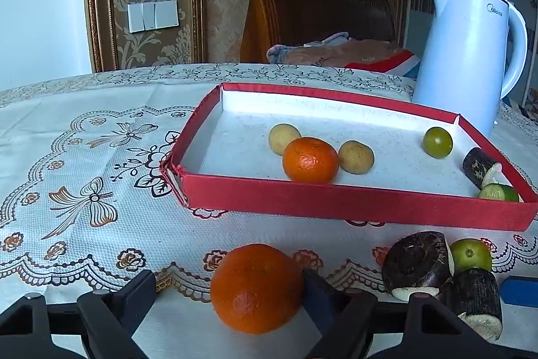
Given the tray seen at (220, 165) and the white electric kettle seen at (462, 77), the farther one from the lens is the white electric kettle.
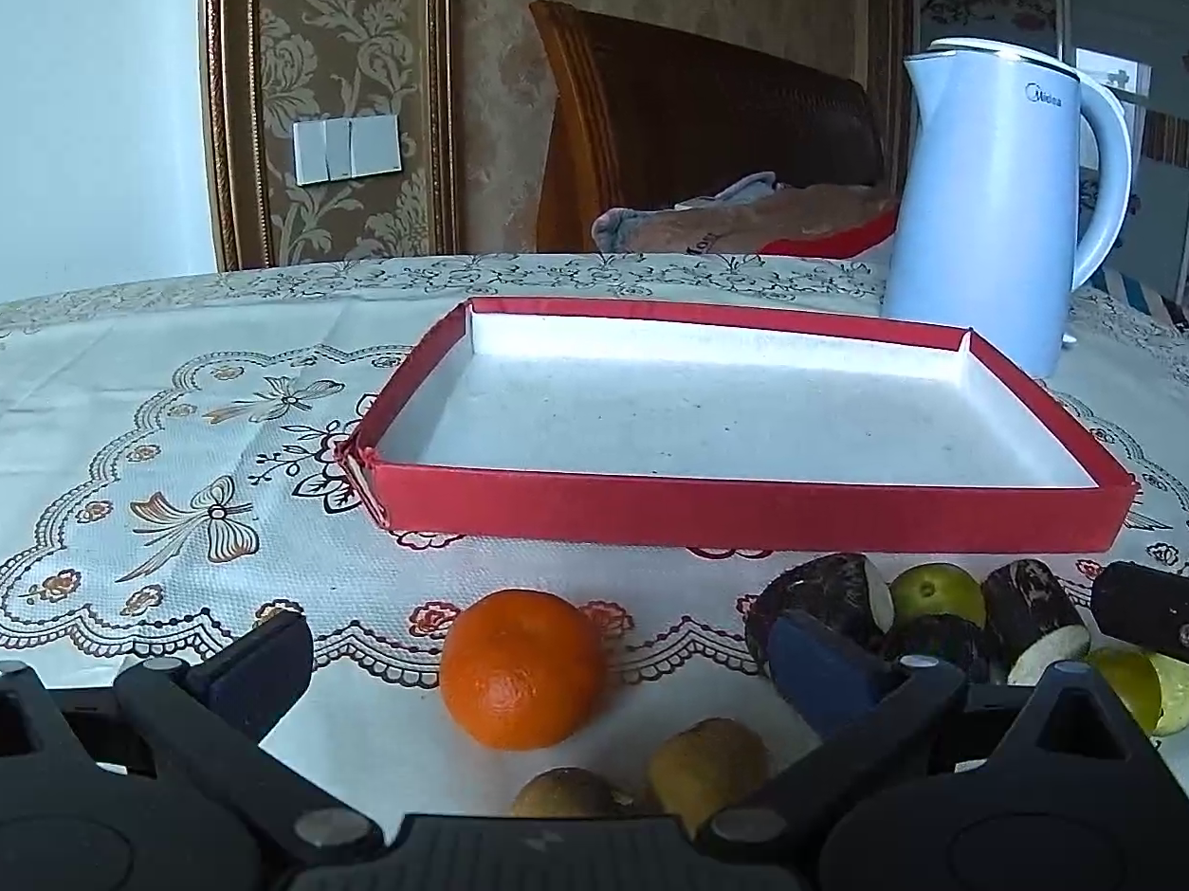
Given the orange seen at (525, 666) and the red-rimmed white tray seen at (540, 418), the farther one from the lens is the red-rimmed white tray.
